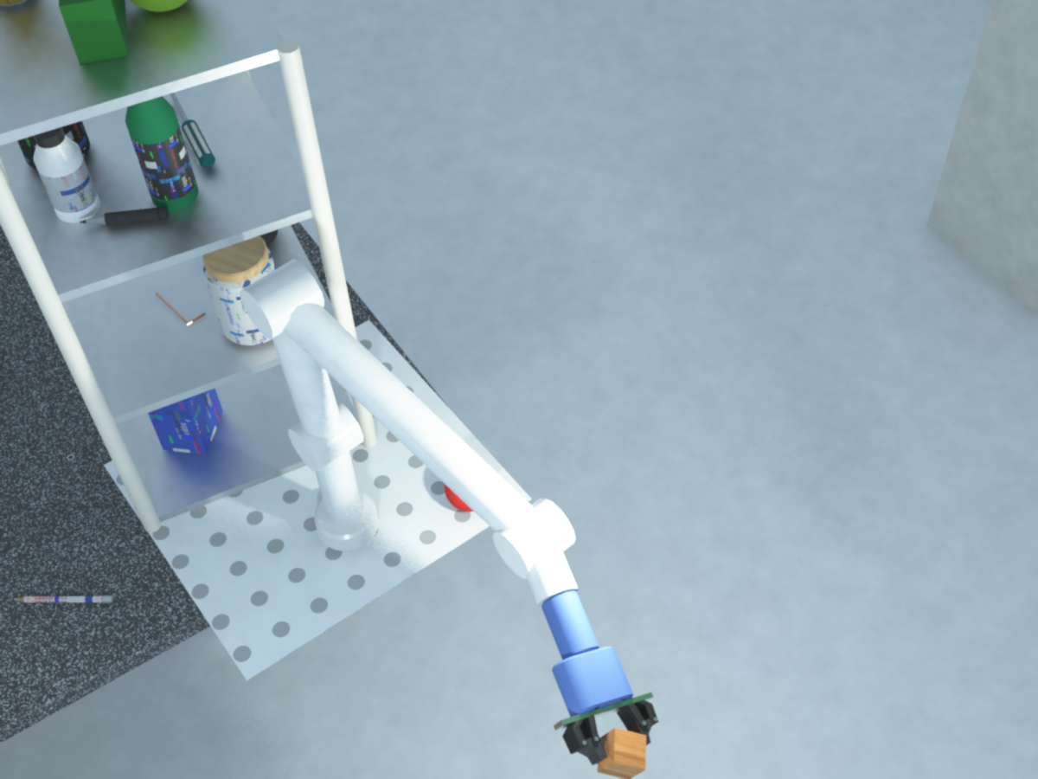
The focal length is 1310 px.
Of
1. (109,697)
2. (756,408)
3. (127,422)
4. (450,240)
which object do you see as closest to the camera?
(127,422)

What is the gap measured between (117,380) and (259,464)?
0.823 feet

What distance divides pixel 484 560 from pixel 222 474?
0.774 meters

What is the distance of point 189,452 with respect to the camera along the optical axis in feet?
5.818

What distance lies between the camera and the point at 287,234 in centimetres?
172.8

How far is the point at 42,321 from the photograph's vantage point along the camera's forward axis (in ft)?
6.406

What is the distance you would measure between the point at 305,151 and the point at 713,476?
1.359 metres

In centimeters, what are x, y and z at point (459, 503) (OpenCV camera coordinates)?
(-7.6, 14.6, 168.0)

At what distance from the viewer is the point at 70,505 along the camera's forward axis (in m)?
1.743

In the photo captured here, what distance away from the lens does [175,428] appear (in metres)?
1.734

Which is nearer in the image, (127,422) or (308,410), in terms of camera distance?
(308,410)

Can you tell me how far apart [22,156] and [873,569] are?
5.285 feet

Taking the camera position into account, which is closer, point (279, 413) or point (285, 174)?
point (285, 174)

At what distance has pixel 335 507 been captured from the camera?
5.352 feet

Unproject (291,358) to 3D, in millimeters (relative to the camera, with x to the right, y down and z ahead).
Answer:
(-248, -33, 1426)

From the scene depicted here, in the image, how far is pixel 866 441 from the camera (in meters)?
2.561

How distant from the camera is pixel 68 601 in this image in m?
1.645
